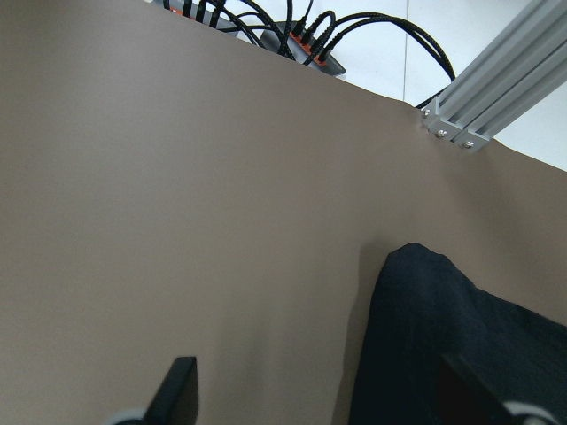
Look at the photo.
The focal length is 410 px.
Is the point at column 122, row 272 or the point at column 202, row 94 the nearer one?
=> The point at column 122, row 272.
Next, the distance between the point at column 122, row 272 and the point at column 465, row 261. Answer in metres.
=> 0.288 m.
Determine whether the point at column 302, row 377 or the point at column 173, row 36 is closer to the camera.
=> The point at column 302, row 377.
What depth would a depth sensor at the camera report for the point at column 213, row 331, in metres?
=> 0.269 m.
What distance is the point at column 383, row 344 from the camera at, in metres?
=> 0.302 m.
